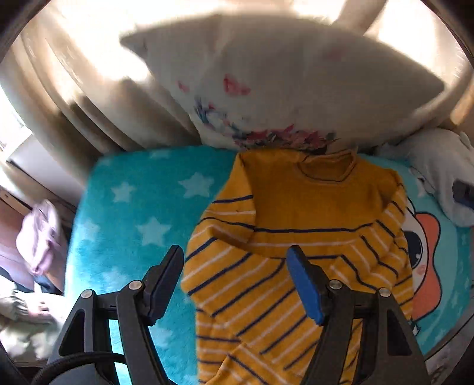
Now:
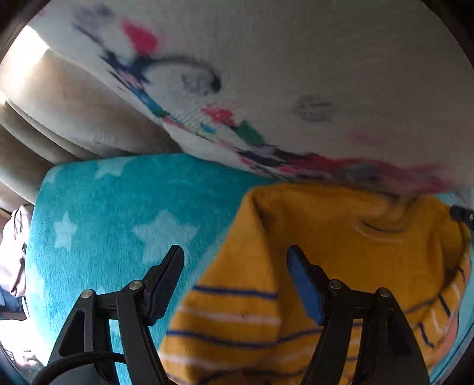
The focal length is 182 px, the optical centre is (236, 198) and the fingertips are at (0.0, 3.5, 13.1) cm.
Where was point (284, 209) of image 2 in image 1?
[255, 159]
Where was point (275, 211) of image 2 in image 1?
[250, 160]
